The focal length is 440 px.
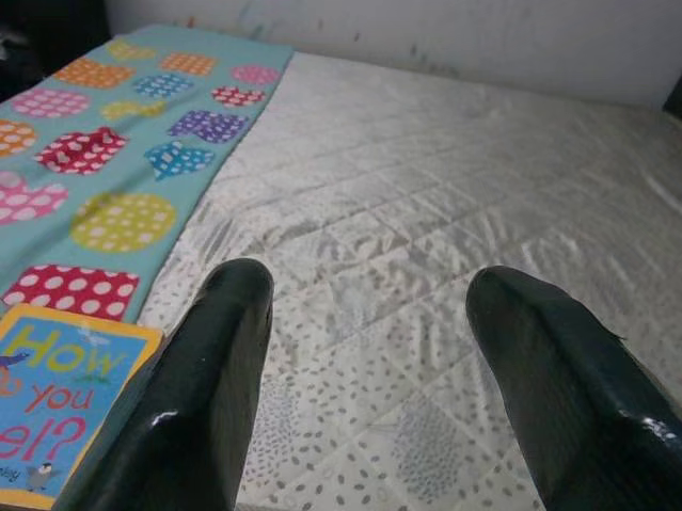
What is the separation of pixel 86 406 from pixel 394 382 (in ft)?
0.975

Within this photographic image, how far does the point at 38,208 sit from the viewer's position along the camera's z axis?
24.00 inches

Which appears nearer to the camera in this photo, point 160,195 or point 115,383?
point 115,383

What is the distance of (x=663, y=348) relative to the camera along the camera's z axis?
1.857 feet

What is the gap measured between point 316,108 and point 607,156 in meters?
0.727

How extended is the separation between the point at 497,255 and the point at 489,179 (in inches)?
10.23

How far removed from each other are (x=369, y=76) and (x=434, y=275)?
2.864 ft

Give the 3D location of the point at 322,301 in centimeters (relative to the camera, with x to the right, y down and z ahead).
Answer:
(-2.2, 5.8, 55.2)

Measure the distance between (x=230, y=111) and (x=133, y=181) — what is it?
33.7 cm

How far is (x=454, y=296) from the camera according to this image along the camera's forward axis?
1.935 ft

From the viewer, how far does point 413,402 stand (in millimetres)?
455

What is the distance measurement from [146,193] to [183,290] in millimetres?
218

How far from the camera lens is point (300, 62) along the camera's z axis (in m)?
1.293

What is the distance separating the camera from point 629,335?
0.577 metres

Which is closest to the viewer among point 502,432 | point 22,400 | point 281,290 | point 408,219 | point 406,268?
point 22,400

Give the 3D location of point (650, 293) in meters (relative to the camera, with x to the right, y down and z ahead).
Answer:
(0.472, 0.059, 0.656)

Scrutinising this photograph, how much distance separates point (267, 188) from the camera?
742mm

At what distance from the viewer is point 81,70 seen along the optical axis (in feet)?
3.230

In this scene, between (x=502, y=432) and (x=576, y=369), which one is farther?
(x=502, y=432)

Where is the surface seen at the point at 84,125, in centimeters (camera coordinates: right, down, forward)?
(-47.5, -24.2, 81.0)

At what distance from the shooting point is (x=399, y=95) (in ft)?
3.932

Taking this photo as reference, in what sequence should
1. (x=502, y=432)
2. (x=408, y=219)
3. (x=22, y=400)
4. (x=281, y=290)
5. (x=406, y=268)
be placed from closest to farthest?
(x=22, y=400), (x=502, y=432), (x=281, y=290), (x=406, y=268), (x=408, y=219)
